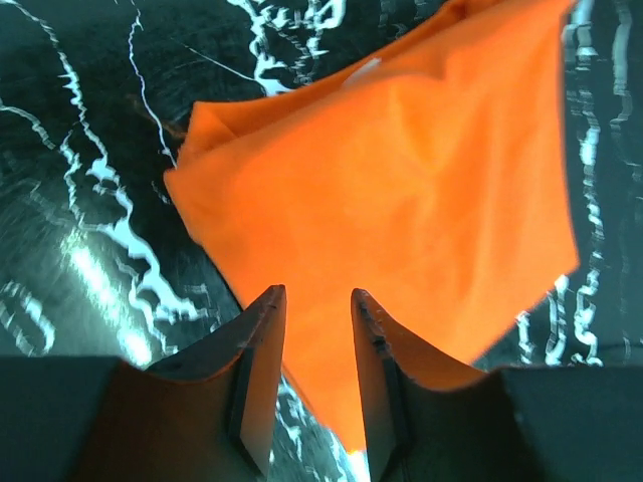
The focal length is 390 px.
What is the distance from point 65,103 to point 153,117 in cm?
3.4

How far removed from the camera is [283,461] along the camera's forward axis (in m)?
0.260

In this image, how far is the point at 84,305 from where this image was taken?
186mm

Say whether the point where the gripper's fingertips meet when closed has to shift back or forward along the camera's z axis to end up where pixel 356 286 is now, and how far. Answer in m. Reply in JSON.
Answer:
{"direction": "forward", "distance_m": 0.051}

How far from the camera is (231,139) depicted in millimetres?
184

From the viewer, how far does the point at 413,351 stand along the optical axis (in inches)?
3.26

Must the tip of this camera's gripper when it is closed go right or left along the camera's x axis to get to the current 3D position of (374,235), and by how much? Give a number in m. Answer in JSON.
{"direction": "right", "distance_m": 0.028}

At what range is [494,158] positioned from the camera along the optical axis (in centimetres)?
22.0

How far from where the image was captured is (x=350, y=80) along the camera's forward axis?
19.4 cm

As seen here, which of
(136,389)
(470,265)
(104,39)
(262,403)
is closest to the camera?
(136,389)

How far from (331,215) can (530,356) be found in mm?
261

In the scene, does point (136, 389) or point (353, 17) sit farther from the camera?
point (353, 17)

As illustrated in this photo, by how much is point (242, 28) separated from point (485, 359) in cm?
29.1

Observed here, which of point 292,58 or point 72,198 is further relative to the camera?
point 292,58

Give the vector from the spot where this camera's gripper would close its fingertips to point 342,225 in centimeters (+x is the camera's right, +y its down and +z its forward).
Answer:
(1.1, -2.9, 4.1)

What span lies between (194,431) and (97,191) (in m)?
0.157

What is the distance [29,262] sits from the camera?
17.2 cm

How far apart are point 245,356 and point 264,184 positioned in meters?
0.102

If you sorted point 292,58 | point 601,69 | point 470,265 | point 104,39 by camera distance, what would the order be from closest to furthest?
1. point 104,39
2. point 292,58
3. point 470,265
4. point 601,69

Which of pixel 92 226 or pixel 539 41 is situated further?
pixel 539 41

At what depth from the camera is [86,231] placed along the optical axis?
0.583 ft

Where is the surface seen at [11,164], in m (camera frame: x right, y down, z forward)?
(-0.129, -0.033, 0.160)

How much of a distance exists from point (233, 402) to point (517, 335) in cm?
32.1

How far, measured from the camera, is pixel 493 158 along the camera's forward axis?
21.9 cm

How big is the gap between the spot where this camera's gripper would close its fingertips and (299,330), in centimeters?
5.7

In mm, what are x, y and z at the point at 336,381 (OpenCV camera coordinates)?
(7, 75, 213)

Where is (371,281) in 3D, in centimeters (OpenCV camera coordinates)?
(2.5, 1.9, 20.2)
